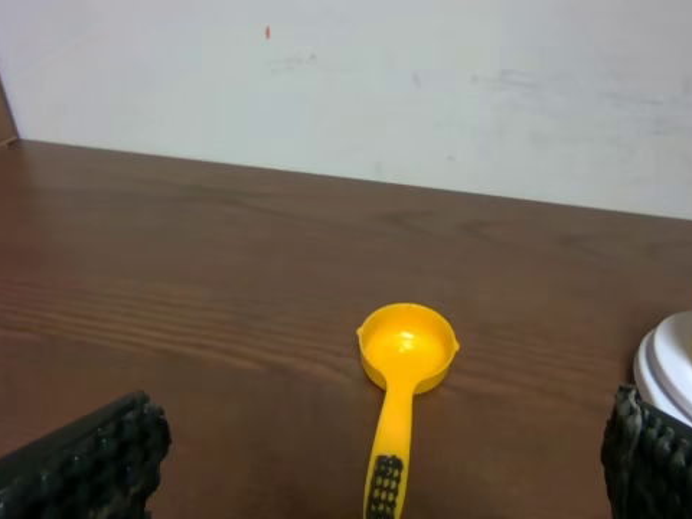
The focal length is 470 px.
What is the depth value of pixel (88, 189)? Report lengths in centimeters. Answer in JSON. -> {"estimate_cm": 55.8}
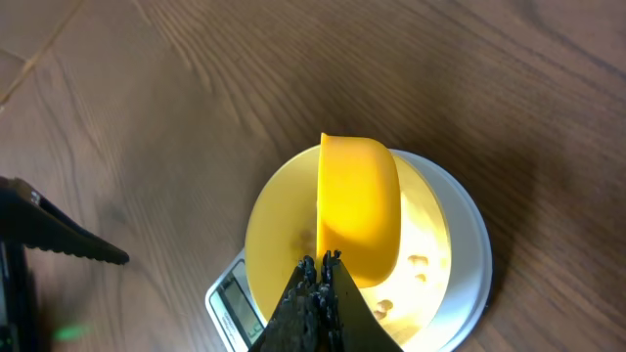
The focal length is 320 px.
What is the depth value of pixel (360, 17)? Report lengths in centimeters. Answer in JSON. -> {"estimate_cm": 31.7}
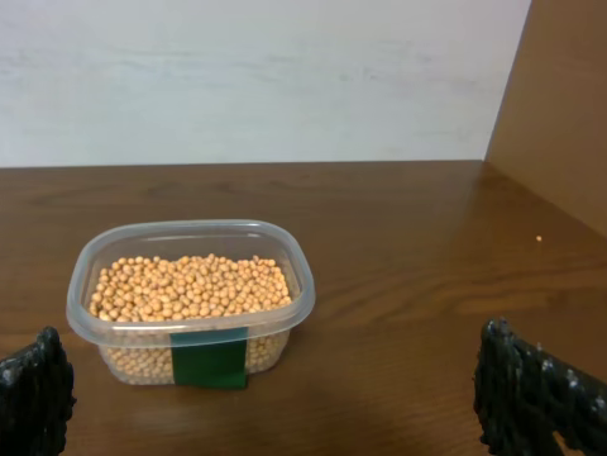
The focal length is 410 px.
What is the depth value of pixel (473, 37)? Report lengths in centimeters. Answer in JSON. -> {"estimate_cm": 61.4}
